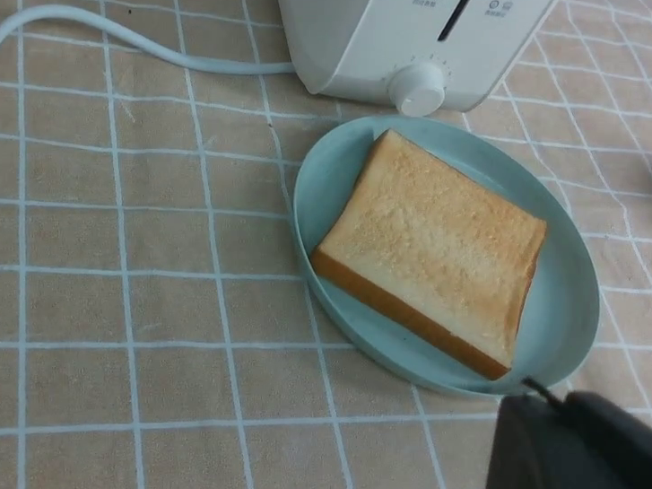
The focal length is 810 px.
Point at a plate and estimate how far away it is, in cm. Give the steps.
Pixel: (560, 312)
Edge pixels: (302, 165), (586, 354)
Size in the image = √((586 − 302)² + (354 − 165)²) = 341 px
Physical size ≈ 17.5 cm
Depth = focal length × physical size / size in the image = 810 × 17.5 / 341 = 41.6 cm
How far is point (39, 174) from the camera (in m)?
0.406
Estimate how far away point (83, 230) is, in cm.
39.7
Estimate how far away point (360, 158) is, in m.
0.465
